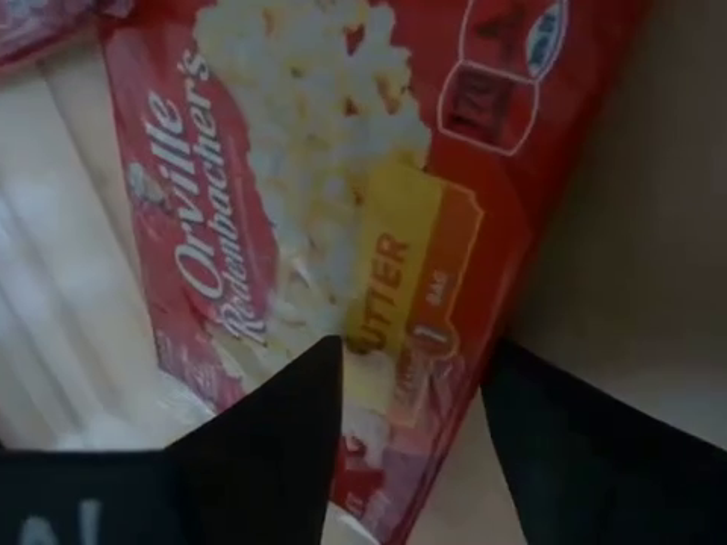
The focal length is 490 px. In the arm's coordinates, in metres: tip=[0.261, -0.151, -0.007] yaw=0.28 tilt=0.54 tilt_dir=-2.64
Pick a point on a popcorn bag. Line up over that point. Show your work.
Popcorn bag: at (352, 129)
Where the gripper would land: (420, 362)
Gap right in the image ≈ -0.010 m
Gap up in the image ≈ 0.051 m
Image right, in the arm's axes = (cos(yaw), sin(yaw)) = (cos(0.28), sin(0.28)) = (0.961, 0.276)
Image up, in the arm's axes = (-sin(yaw), cos(yaw)) = (-0.276, 0.961)
Move = gap right × image right + gap up × image up = -0.010 × (0.961, 0.276) + 0.051 × (-0.276, 0.961) = (-0.024, 0.046) m
Target = tip + move = (0.261, -0.151) + (-0.024, 0.046) = (0.237, -0.105) m
Length of the move = √((-0.024)² + 0.046²) = 0.052 m
Lined up before moving (within 0.02 m)? 0.052 ≥ 0.02, so no
